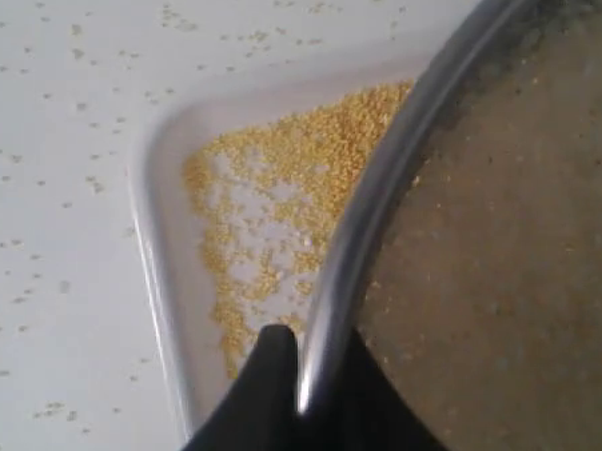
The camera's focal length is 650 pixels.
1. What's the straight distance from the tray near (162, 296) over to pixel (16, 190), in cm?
6.3 centimetres or so.
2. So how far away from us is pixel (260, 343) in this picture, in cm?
About 10.8 centimetres from the camera.
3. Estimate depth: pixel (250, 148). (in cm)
Roughly 23.0 centimetres from the viewpoint.
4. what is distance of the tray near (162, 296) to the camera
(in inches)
It's roughly 9.0 inches from the lens.
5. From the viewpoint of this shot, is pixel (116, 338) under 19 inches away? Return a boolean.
true
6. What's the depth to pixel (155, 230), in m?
About 0.228 metres.
